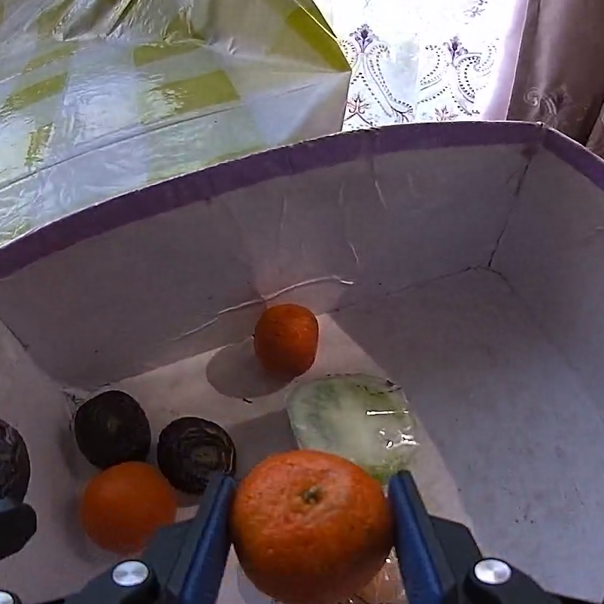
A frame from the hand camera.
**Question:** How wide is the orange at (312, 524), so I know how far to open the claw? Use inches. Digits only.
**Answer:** 1.5

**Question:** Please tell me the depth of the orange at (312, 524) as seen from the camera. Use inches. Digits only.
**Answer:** 3.9

